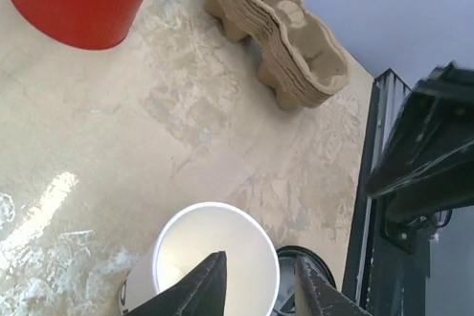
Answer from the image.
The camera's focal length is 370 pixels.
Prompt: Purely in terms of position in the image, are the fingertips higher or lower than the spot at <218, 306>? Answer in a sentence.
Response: In the image, the fingertips appear higher than the spot at <218, 306>.

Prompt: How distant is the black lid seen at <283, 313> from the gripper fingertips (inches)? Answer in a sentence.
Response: The straight-line distance between the gripper tips and the black lid seen at <283, 313> is 9.7 inches.

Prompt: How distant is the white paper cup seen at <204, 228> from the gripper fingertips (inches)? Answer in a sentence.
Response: The straight-line distance between the gripper tips and the white paper cup seen at <204, 228> is 4.8 inches.

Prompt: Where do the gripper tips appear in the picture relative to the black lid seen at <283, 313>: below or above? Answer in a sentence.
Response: In the picture, the gripper tips are above the black lid seen at <283, 313>.

